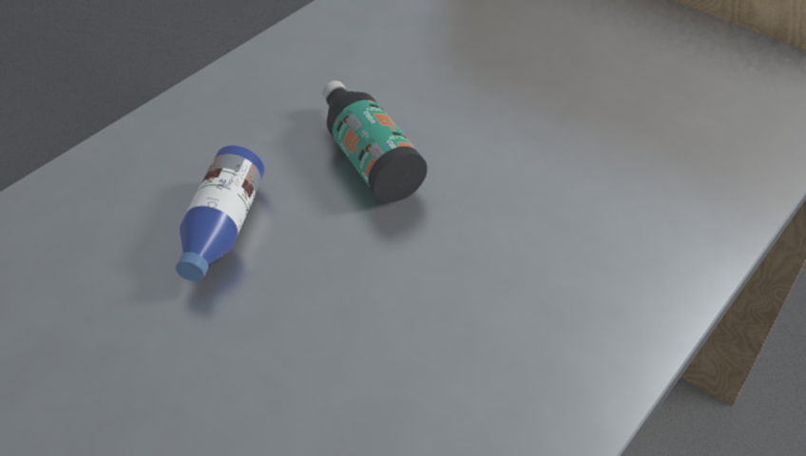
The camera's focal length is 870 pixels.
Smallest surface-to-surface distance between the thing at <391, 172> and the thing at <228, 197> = 0.09 m
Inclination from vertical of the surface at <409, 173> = 0°
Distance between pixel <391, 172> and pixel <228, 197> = 0.18 m
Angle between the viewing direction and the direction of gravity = 44°
